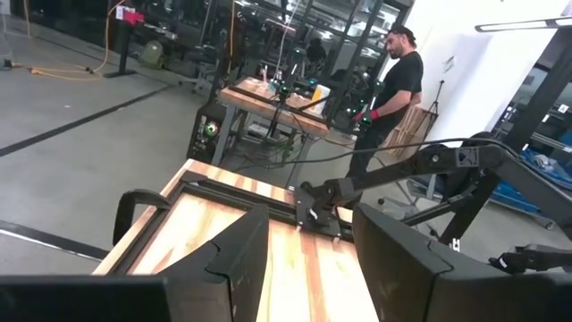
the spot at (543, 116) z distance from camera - 64 cm
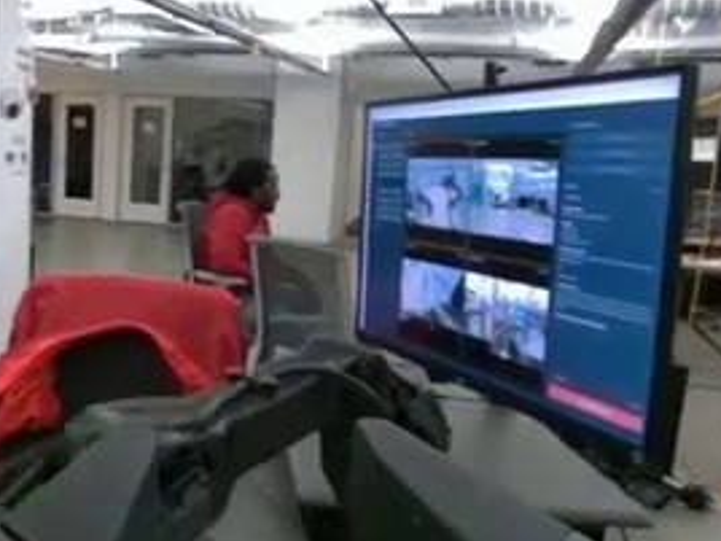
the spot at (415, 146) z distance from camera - 144 cm
